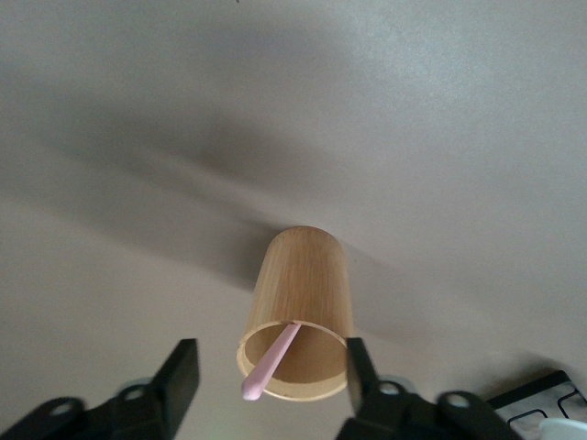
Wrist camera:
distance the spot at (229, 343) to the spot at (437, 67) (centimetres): 34.7
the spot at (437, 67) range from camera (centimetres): 26.1
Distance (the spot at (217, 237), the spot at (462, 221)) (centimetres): 22.7
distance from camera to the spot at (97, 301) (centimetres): 39.6
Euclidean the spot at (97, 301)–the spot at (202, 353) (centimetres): 13.3
